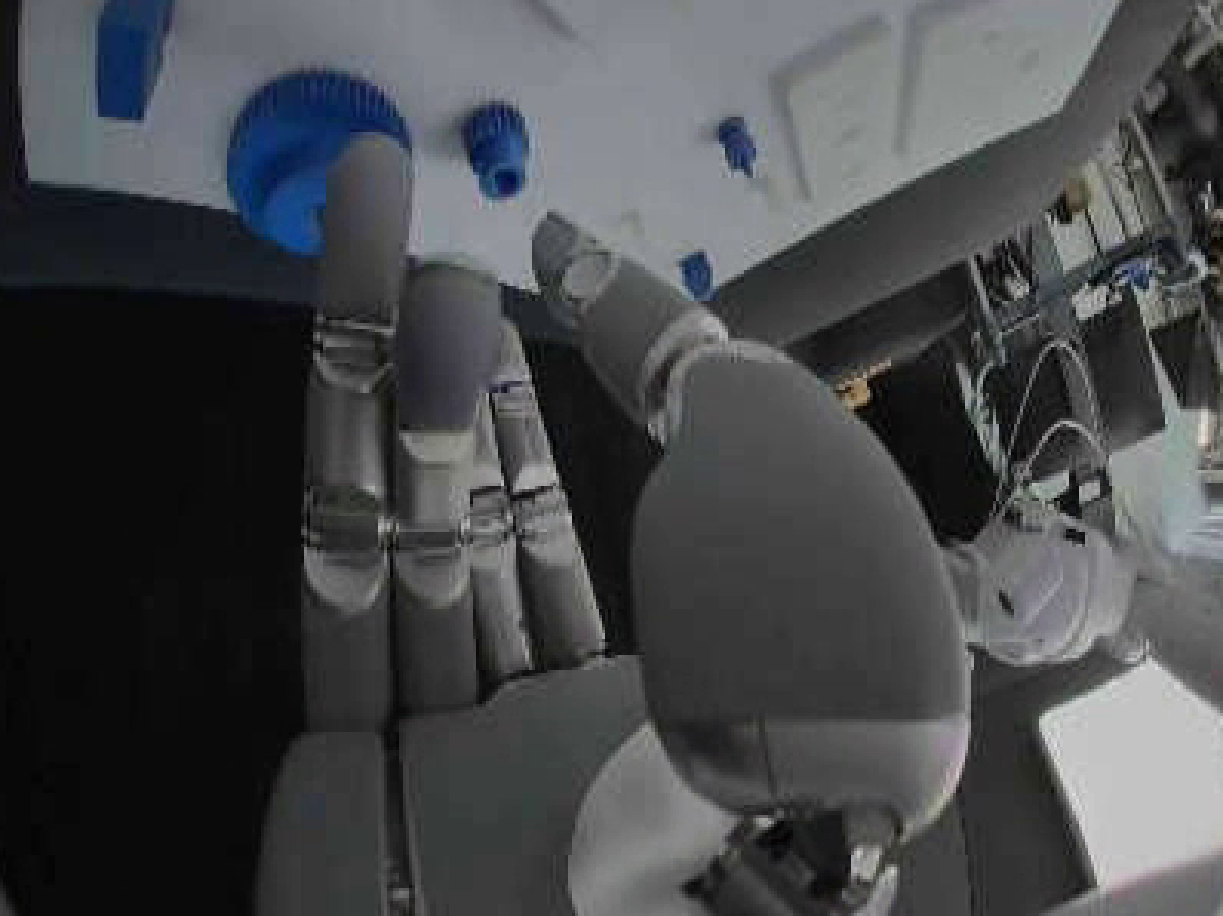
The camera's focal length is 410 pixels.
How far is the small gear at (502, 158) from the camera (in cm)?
11.5
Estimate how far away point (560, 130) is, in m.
0.137
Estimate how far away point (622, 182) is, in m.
0.175
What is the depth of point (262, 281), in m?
0.145
